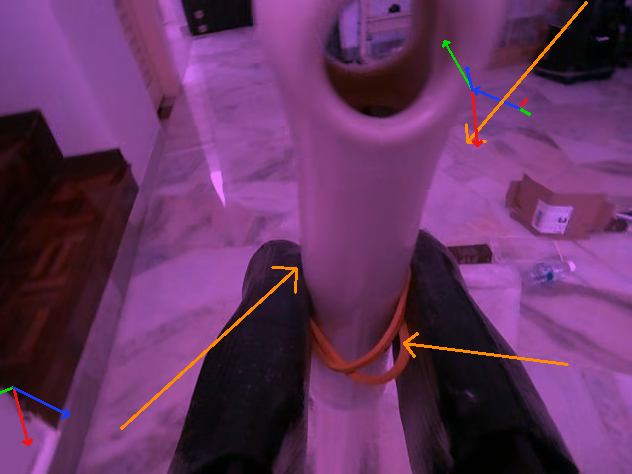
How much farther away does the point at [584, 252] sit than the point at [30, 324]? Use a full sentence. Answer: The point at [584, 252] sits deeper in the scene than the point at [30, 324], by 23.2 cm.
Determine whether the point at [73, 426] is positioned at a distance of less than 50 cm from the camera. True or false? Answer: False.
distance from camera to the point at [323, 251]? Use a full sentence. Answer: The point at [323, 251] lies at roughly 6.9 cm from the camera.
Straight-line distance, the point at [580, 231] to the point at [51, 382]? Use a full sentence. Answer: The segment joining the point at [580, 231] and the point at [51, 382] has a length of 133.0 cm.
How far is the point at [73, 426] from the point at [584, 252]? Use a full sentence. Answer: The point at [584, 252] lies at a distance from the point at [73, 426] of about 130.8 cm.
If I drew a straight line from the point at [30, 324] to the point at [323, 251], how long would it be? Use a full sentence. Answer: The 3D distance between the point at [30, 324] and the point at [323, 251] comes to 103.9 cm.
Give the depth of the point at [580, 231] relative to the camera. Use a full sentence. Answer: By my estimate, the point at [580, 231] is 112.3 cm from the camera.
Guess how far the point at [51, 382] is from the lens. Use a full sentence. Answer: Relative to the camera, the point at [51, 382] sits at a depth of 79.5 cm.
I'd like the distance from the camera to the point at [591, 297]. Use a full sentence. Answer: In this image, the depth of the point at [591, 297] is roughly 98.6 cm.
